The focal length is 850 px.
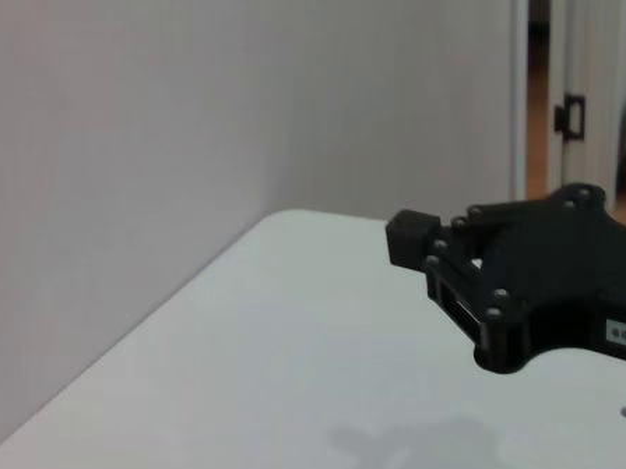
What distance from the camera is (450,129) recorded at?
1112 millimetres

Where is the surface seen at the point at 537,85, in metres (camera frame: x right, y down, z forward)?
(0.752, -0.500, 2.856)

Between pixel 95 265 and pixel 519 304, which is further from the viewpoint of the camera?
pixel 95 265

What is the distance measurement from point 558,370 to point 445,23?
0.628m

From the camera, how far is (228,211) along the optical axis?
0.680m

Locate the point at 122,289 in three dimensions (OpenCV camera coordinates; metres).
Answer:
(-0.129, 0.037, 0.579)

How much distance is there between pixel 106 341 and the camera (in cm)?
57.4

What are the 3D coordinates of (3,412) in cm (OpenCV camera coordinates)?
(-18.1, 10.4, 50.4)

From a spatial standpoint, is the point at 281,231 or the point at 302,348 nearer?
the point at 302,348

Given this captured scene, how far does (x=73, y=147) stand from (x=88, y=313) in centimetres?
11.0

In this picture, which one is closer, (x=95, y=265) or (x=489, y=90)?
(x=95, y=265)

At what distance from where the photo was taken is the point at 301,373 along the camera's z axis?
0.531 metres

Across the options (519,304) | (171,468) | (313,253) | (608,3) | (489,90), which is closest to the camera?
(519,304)

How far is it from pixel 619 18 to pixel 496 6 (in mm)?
991

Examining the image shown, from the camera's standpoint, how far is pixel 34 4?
475mm

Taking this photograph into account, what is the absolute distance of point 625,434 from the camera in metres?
0.449

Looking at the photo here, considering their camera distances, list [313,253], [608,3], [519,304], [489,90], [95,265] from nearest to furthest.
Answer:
[519,304]
[95,265]
[313,253]
[489,90]
[608,3]

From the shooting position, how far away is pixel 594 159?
7.279ft

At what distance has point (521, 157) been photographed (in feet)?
4.701

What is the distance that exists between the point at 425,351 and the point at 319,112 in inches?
12.59

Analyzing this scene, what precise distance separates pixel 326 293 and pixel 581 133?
5.768 ft

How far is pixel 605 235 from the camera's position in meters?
0.286

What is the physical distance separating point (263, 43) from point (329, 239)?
0.548ft
